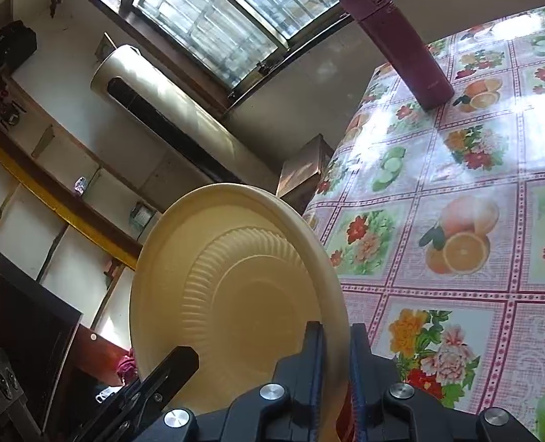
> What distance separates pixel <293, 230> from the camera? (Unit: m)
It's about 0.118 meters away.
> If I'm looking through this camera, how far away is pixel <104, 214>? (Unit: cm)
I'd say 180.1 centimeters.
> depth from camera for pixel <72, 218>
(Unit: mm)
It's about 1676 millimeters away.
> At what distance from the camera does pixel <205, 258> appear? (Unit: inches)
About 7.3 inches.
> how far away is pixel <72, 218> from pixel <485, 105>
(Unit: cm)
Around 206.5 centimeters.
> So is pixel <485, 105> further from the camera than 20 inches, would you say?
no
